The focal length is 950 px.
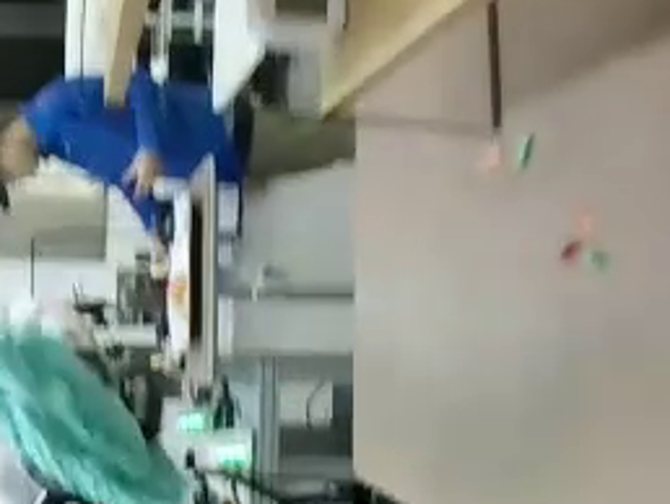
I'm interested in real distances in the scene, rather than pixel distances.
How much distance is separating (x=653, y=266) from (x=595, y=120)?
12.3 centimetres

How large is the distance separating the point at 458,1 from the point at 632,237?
0.22 m

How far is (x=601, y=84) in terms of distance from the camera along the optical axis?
2.158 feet

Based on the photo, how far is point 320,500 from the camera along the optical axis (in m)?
2.51

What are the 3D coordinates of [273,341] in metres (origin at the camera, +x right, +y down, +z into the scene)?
(-0.183, 0.270, 2.854)

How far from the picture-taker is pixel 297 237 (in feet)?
11.16

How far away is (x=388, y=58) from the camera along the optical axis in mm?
602

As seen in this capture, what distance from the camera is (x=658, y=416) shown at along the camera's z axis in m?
0.58

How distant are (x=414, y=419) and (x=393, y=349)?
96 mm

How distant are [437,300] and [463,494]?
195mm

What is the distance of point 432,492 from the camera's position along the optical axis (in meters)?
0.93

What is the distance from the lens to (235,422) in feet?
8.78

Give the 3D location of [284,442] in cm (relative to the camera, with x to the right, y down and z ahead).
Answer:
(-13.8, 53.4, 261.6)

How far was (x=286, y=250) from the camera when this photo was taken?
3.38 metres

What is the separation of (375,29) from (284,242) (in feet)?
9.10

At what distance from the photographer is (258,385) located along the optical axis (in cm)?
258.4

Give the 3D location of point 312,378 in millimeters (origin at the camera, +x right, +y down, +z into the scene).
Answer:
(-59, 349, 2618)

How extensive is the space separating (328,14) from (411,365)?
17.77 inches
